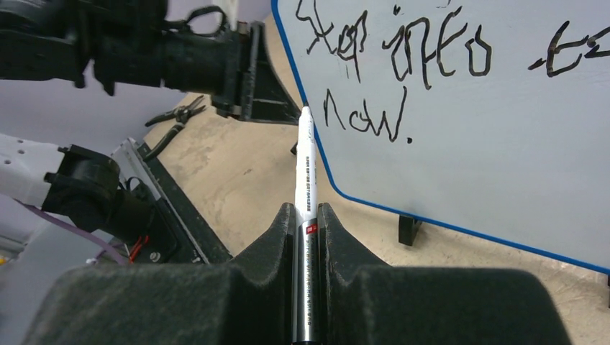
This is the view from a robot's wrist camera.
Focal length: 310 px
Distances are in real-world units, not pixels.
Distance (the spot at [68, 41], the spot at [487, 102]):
31 cm
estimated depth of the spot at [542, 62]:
15 cm
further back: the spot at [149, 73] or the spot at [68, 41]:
the spot at [149, 73]
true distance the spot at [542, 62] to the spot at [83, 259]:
64 cm
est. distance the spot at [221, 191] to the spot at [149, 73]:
21 cm
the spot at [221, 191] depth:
46 cm
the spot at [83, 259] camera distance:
52 cm
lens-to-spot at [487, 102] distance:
18 cm
